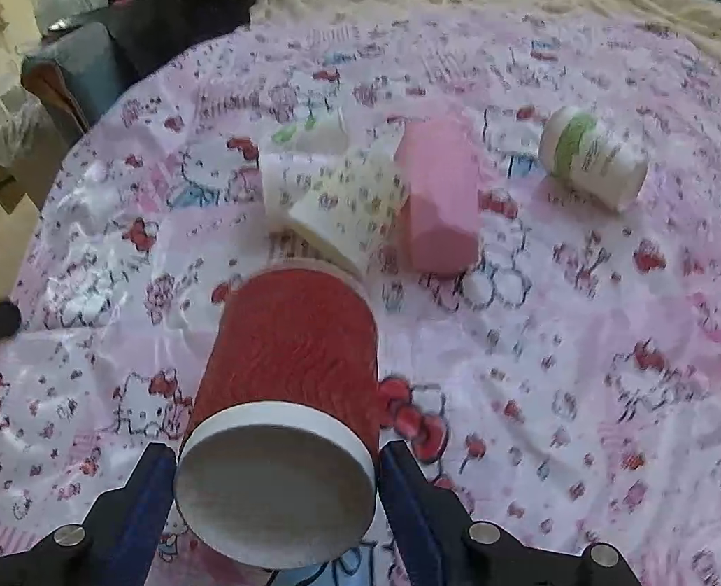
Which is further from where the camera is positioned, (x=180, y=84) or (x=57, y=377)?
(x=180, y=84)

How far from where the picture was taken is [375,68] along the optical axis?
555mm

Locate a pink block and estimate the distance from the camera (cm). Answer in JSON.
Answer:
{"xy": [438, 198], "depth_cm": 28.4}

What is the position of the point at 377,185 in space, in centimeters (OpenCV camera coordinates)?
(1.2, -6.8, 26.9)

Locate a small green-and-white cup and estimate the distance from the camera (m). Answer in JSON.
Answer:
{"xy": [591, 156], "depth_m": 0.299}

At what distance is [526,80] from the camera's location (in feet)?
1.60

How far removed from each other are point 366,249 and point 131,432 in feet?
0.63

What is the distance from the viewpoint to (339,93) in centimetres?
52.7

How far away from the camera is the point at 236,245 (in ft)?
1.14

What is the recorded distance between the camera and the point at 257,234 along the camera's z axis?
35.6cm

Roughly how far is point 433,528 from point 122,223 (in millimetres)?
418

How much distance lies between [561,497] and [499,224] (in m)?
0.22

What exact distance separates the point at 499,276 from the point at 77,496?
1.039 feet

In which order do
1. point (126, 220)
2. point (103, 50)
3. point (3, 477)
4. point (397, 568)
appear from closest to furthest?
point (397, 568) → point (3, 477) → point (126, 220) → point (103, 50)

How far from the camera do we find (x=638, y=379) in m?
0.23

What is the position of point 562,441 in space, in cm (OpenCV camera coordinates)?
(11.4, 7.6, 20.8)

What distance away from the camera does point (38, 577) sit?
1.81 inches

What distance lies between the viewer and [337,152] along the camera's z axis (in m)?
0.34

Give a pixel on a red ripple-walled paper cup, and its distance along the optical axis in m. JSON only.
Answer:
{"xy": [287, 380], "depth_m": 0.108}

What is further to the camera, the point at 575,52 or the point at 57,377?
the point at 575,52
